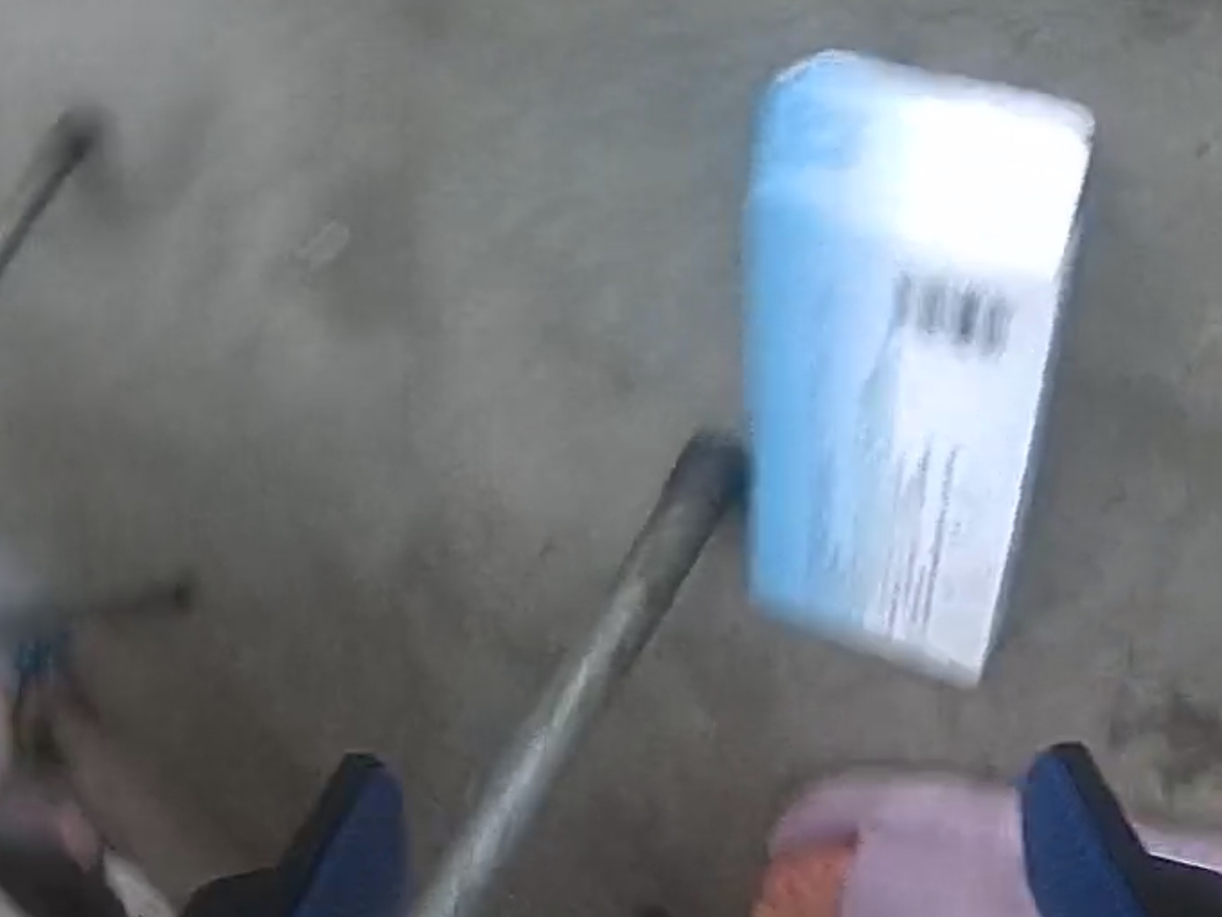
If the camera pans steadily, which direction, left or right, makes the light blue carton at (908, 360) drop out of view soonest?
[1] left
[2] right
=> [1]
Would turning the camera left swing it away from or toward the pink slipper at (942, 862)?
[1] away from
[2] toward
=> [1]
